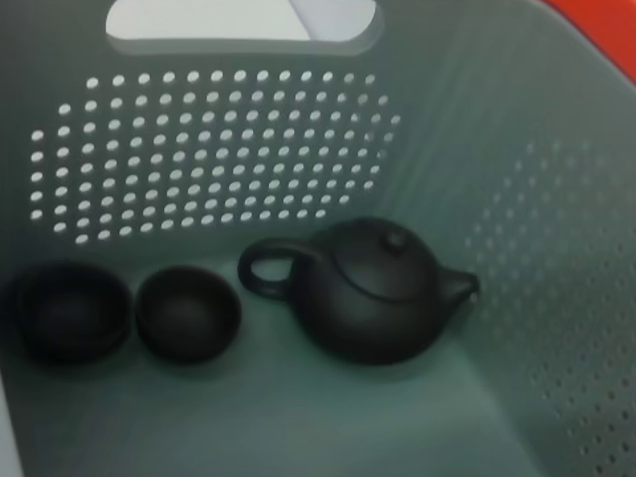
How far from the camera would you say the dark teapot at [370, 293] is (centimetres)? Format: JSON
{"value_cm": 37.0}

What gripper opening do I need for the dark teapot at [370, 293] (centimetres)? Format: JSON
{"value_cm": 8.4}

